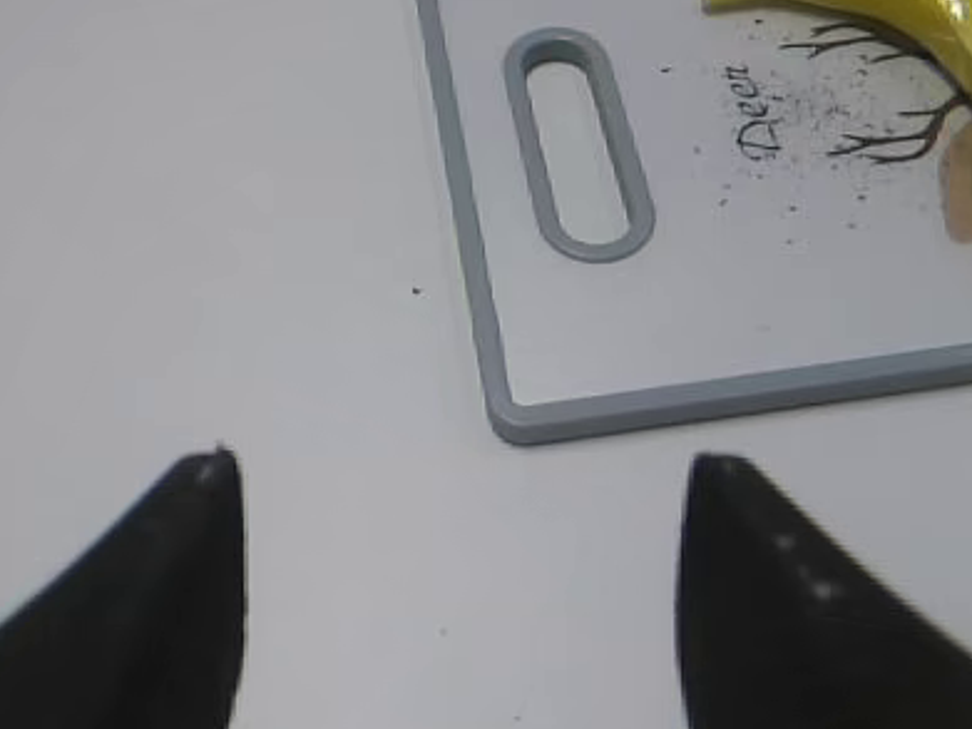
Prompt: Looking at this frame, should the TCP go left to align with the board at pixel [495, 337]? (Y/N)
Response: N

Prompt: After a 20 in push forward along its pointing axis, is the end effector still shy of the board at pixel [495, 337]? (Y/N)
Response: N

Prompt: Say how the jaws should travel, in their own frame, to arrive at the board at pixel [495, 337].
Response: right by 0.6 in, down by 3.9 in and forward by 10.0 in

